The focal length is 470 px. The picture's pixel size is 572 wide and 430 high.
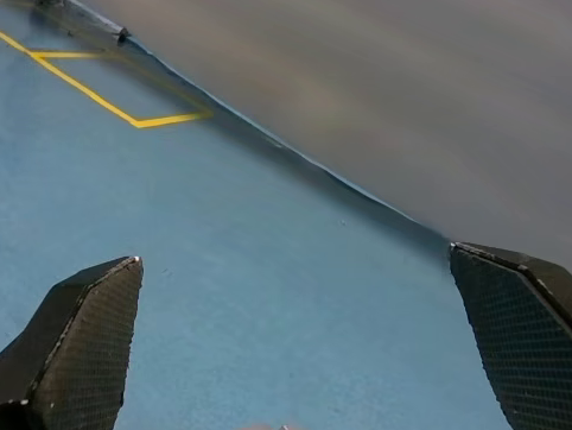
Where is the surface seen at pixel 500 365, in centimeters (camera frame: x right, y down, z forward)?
(3.9, 2.7, 8.8)

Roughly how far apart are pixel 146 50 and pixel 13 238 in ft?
1.852

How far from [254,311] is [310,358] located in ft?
0.164

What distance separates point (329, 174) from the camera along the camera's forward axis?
0.691 metres

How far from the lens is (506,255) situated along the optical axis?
8.6 centimetres

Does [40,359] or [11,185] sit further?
[11,185]

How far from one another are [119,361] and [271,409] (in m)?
0.193

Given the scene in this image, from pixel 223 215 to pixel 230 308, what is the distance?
13.0cm

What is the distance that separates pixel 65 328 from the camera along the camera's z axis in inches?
2.60

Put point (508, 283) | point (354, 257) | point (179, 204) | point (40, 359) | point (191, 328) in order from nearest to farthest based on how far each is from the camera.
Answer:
point (40, 359)
point (508, 283)
point (191, 328)
point (179, 204)
point (354, 257)

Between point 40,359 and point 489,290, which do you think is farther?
point 489,290

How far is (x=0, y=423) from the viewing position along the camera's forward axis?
56mm

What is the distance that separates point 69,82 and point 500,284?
566 millimetres

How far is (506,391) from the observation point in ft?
0.283

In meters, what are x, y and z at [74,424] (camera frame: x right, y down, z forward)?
(-0.032, 0.031, 0.067)

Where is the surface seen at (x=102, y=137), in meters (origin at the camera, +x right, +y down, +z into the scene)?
(-0.185, -0.078, 0.456)

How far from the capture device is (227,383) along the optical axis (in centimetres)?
26.3

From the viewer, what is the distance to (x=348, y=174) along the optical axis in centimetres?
68.4

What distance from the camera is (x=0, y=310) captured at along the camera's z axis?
0.229 meters

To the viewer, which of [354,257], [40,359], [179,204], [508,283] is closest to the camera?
[40,359]

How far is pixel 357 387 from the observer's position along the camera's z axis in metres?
0.314

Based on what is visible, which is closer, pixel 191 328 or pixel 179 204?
pixel 191 328
